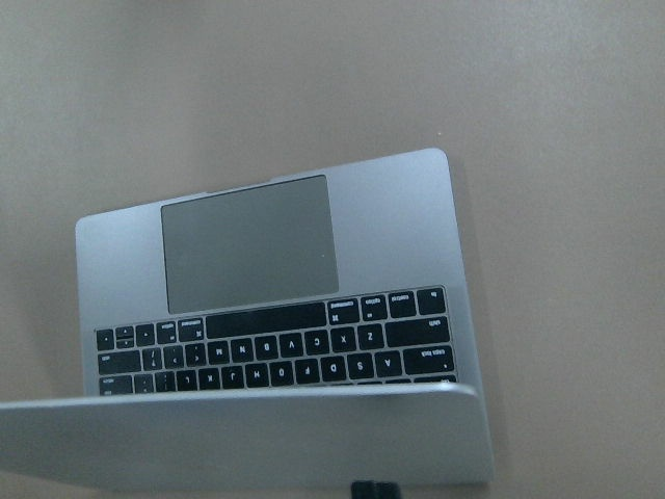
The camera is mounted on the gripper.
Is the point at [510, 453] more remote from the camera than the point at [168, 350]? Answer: no
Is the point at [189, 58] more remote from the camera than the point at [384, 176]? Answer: yes
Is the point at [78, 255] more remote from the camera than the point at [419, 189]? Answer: yes
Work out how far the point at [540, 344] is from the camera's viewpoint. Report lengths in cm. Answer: 30.4 centimeters
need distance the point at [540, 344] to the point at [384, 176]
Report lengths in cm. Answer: 14.9 centimeters
